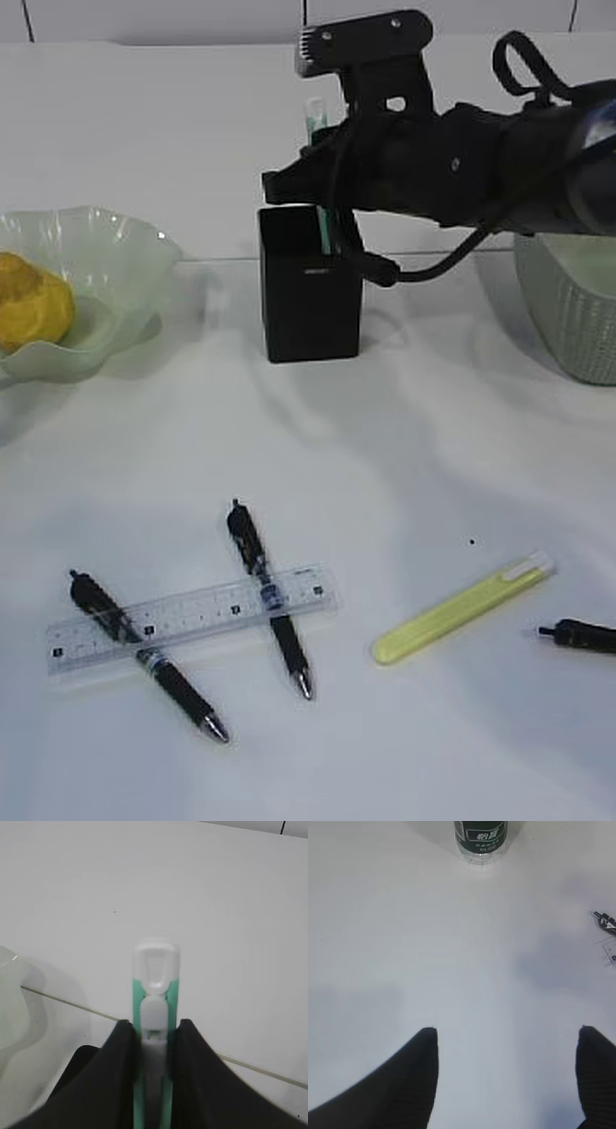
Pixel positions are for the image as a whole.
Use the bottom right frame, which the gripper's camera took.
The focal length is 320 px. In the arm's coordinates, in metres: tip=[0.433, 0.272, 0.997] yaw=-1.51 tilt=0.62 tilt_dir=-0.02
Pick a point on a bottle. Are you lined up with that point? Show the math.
Bottle: pixel (480, 837)
Where the gripper would land if lowered straight down: (491, 1047)
Error right in the picture ≈ -0.017 m
Error up in the picture ≈ 0.214 m
Picture right, in the arm's axes = (cos(yaw), sin(yaw)) = (cos(-1.51), sin(-1.51)) = (0.061, -0.998)
Picture up, in the arm's axes = (-sin(yaw), cos(yaw)) = (0.998, 0.061)
Move = error right × picture right + error up × picture up = -0.017 × (0.061, -0.998) + 0.214 × (0.998, 0.061) = (0.213, 0.030) m
Target = tip + move = (0.433, 0.272) + (0.213, 0.030) = (0.646, 0.302) m
Length of the move = √(0.213² + 0.030²) = 0.215 m
Lined up (within 0.02 m)? 0.215 ≥ 0.02, so no
